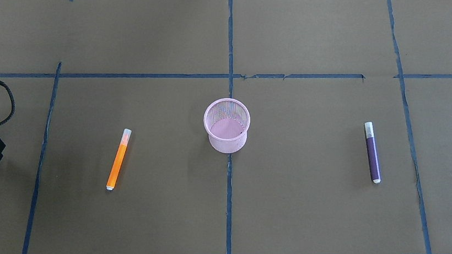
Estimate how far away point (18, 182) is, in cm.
80.5
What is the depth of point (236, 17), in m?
0.956
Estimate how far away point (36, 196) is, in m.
0.795
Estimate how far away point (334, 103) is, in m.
0.877
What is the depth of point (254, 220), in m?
0.785
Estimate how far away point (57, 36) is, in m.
0.933
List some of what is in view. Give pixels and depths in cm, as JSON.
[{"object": "purple highlighter pen", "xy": [373, 158], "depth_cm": 82.4}]
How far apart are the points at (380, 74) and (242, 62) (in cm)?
32.2
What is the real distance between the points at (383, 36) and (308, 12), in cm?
19.2
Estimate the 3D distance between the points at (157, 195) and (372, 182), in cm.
45.3
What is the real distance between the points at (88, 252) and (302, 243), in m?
0.424
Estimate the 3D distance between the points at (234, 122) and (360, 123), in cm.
28.0
